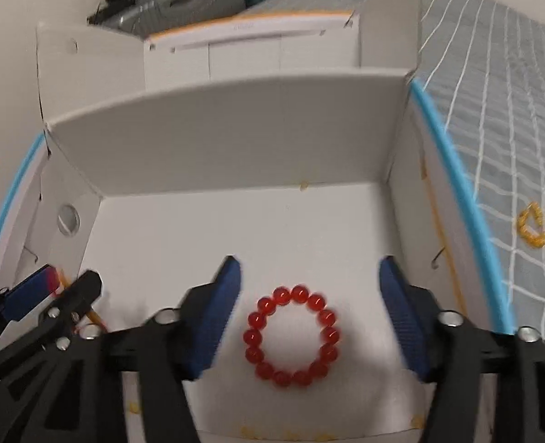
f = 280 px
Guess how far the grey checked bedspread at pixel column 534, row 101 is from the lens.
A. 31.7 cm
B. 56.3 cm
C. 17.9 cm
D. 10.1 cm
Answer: A
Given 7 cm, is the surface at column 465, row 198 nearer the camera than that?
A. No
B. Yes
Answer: A
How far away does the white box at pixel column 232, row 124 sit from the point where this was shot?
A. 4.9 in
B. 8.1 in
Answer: B
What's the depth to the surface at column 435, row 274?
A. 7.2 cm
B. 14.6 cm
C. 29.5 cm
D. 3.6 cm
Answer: B
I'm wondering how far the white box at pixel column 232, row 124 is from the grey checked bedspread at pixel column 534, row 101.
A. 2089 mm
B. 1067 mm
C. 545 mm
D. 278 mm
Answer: C
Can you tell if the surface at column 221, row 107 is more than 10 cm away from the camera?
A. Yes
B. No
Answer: A
